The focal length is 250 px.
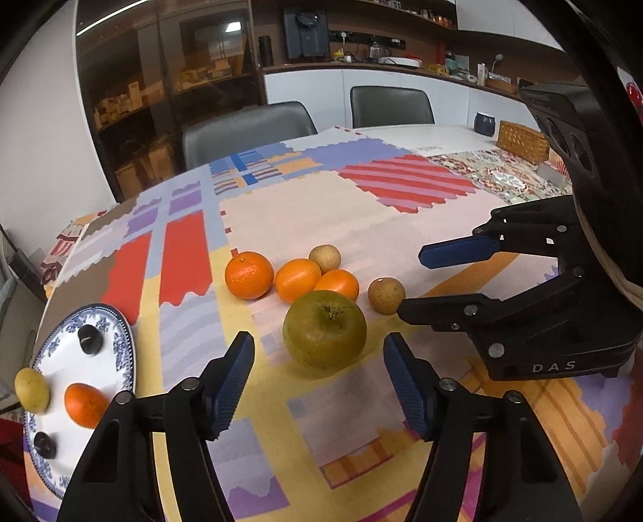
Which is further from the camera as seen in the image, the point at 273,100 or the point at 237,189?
the point at 273,100

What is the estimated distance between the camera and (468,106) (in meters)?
1.324

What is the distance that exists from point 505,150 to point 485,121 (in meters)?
0.206

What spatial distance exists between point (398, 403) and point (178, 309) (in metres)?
0.193

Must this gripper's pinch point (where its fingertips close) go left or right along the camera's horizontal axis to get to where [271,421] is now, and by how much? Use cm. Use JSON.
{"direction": "left", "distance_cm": 2.8}

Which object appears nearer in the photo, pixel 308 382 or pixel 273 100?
pixel 308 382

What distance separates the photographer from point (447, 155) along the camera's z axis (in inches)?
17.68

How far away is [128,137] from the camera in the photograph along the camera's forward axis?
31.57 inches

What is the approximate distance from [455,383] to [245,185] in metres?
0.394

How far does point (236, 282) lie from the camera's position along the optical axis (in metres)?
0.182

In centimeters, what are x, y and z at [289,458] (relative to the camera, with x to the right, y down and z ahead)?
(-1.7, 10.6, 11.1)

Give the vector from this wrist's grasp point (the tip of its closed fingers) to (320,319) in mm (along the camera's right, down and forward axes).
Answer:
(1, -10, -2)

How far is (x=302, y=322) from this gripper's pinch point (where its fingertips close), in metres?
0.012

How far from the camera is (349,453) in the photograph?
112mm

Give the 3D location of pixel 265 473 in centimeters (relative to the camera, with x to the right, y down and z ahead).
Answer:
(-3.1, 11.4, 10.4)

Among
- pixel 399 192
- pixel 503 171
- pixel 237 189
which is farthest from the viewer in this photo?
pixel 503 171

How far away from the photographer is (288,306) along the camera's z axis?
19.2 cm

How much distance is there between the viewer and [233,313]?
0.625 feet

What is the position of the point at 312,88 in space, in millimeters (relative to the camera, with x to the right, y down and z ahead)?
(-29, -857, 910)

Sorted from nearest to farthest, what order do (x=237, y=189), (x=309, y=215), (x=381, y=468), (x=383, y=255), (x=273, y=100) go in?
(x=381, y=468), (x=383, y=255), (x=309, y=215), (x=237, y=189), (x=273, y=100)

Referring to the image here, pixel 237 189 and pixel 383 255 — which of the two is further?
pixel 237 189

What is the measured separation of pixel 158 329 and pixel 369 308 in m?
0.182

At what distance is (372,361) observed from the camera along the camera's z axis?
0.154m

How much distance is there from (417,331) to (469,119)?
2.089 m

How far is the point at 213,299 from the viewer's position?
0.667 feet

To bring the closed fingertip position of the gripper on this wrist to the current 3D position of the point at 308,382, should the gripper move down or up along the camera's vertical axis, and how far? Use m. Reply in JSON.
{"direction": "down", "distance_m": 0.035}

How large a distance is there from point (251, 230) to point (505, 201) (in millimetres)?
379
